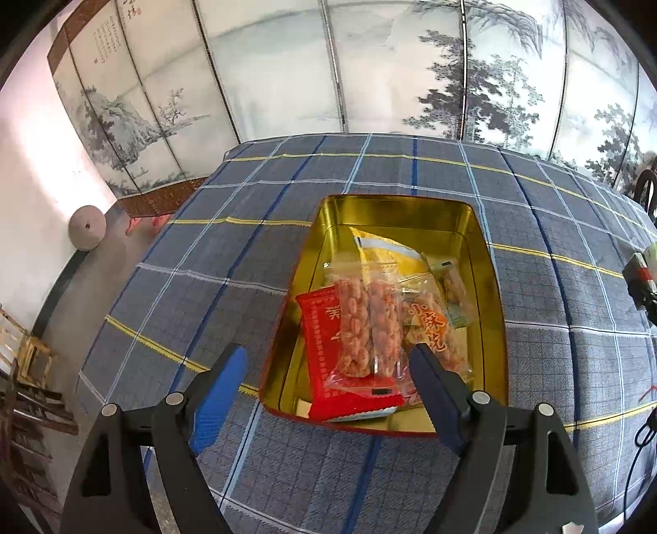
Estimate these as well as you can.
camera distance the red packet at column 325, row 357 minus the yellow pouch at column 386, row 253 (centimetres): -5
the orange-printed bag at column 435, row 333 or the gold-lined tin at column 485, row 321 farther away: gold-lined tin
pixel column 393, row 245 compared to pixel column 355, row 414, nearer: pixel column 355, row 414
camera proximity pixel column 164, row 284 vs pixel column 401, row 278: pixel column 401, row 278
